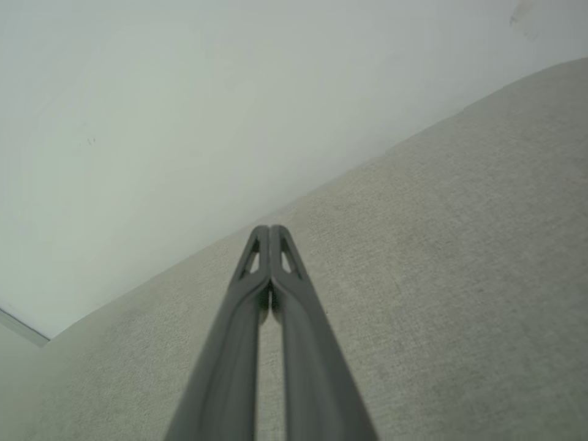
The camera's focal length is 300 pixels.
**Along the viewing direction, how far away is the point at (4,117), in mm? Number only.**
521

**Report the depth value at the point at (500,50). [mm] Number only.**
521

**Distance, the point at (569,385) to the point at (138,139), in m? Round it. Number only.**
0.64

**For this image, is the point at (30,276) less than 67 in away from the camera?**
Yes.

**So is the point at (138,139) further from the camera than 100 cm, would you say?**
No.

